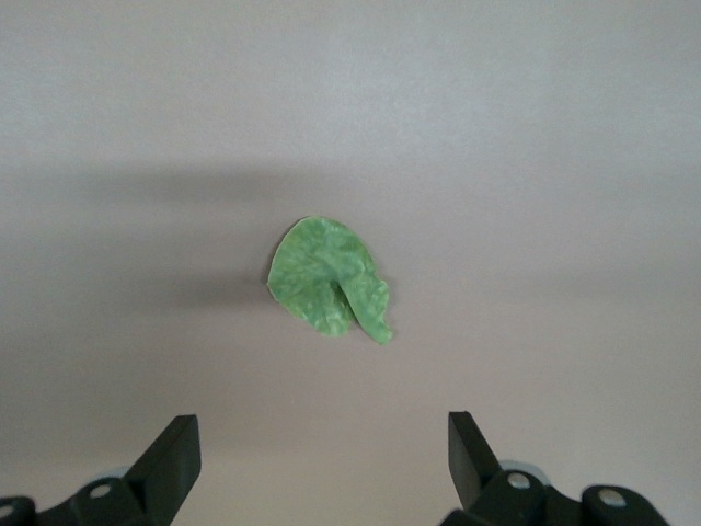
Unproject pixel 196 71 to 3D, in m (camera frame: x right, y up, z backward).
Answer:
(-0.127, 0.157, -0.342)

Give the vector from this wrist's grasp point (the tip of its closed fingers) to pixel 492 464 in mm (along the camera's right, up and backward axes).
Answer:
(49, 5, 49)

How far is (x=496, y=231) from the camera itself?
1.307ft

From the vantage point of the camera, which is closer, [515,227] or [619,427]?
[515,227]

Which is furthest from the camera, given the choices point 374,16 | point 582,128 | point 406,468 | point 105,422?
point 406,468

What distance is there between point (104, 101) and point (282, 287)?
214 millimetres

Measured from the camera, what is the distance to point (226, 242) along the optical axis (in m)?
0.386

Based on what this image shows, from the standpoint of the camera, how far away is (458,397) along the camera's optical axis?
0.449 metres

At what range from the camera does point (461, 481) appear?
0.132m

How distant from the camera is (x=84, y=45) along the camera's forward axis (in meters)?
0.331

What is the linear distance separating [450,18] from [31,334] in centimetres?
47.1

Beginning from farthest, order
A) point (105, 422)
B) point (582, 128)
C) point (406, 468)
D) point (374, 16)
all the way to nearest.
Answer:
point (406, 468), point (105, 422), point (582, 128), point (374, 16)

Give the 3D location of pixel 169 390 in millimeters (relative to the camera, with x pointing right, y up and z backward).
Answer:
(-185, -127, -424)

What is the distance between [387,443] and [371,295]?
17.6cm

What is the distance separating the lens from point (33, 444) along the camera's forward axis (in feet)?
1.413

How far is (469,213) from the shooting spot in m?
0.392

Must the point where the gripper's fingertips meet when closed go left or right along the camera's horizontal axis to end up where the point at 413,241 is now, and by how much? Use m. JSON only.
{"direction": "right", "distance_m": 0.067}

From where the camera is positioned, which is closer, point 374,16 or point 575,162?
point 374,16

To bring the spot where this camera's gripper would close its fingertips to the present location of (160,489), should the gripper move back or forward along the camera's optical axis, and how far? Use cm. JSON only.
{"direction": "back", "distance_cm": 4.5}

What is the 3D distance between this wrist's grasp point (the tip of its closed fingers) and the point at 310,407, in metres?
0.293

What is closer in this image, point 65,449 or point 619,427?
point 65,449

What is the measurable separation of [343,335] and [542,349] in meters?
0.208

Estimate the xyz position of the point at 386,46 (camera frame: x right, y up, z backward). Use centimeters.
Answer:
(2.7, 17.9, -34.6)

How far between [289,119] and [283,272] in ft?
0.442

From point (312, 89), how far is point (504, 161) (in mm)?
180

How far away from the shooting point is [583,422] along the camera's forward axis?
46.9 cm

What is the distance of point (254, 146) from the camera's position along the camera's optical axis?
36.3 cm
